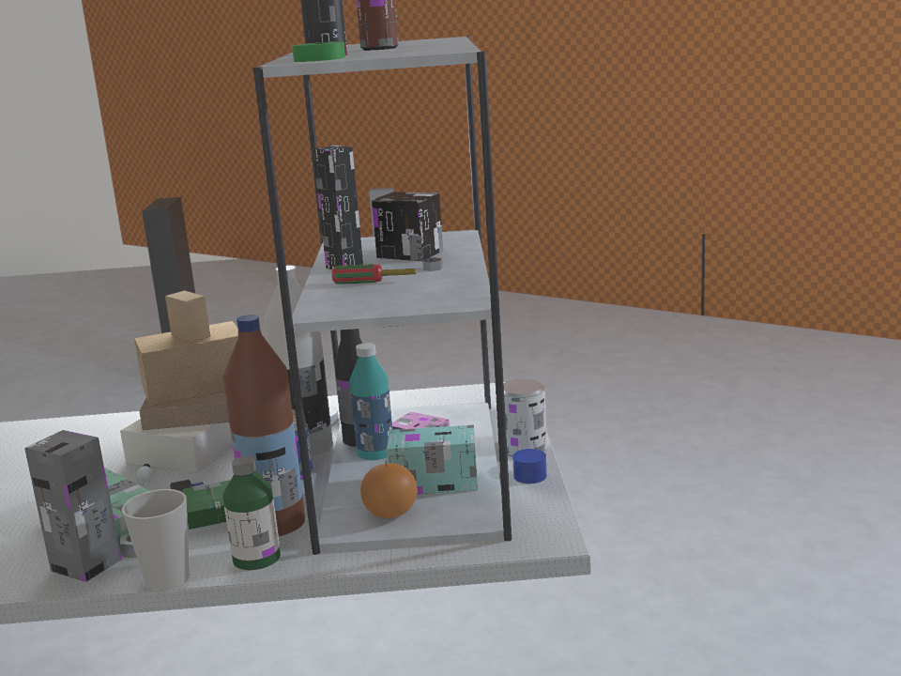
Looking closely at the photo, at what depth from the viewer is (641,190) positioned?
4400mm

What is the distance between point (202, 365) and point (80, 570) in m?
0.445

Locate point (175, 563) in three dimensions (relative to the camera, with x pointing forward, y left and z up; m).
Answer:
(1.335, 0.354, -0.291)

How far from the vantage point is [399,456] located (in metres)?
1.507

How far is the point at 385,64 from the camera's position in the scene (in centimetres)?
120.9

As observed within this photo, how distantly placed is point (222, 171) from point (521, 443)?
15.001 ft

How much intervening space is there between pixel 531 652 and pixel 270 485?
1079mm

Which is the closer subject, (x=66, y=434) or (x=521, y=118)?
(x=66, y=434)

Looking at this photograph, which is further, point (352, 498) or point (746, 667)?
point (746, 667)

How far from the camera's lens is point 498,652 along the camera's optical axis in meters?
2.259

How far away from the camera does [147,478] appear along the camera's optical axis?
1.655 m

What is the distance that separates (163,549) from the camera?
51.90 inches

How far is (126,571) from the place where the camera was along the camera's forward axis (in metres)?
1.395

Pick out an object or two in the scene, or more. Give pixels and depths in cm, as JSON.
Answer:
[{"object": "box", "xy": [338, 206], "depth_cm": 150.4}]

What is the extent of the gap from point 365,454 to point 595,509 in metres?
1.341

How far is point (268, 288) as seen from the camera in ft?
17.405

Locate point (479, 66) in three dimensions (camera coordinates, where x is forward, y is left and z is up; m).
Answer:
(1.208, -0.033, 0.317)

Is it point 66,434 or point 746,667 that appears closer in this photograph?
point 66,434
